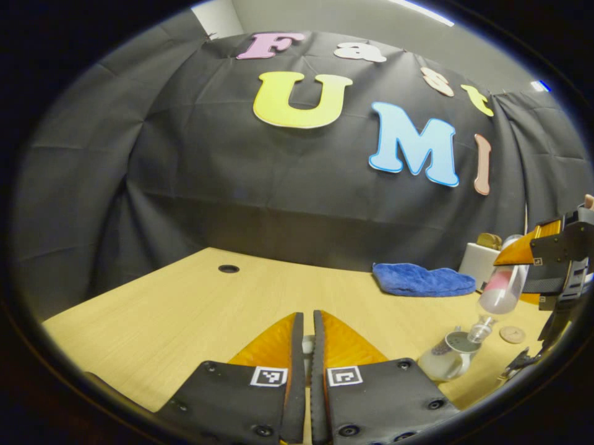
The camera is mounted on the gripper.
1. Along the viewing direction, how far away is the spot at column 163, row 189?
56.9 cm
2. Along the viewing direction, how far away is the spot at column 262, row 89?
54.1 cm
3. Along the viewing direction, how far away is the spot at column 248, row 223?
61.0 cm
4. Along the viewing direction, how far away is the spot at column 296, row 125?
55.5 cm
5. Along the viewing direction, how far away is the spot at column 418, row 121?
55.3 cm
6. Along the viewing direction, how far away is the spot at column 216, row 220?
61.3 cm
